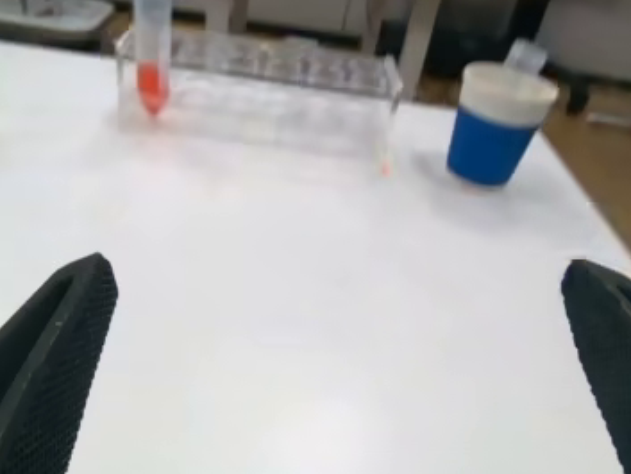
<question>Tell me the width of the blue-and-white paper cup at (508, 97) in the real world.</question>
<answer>About 6.4cm.</answer>
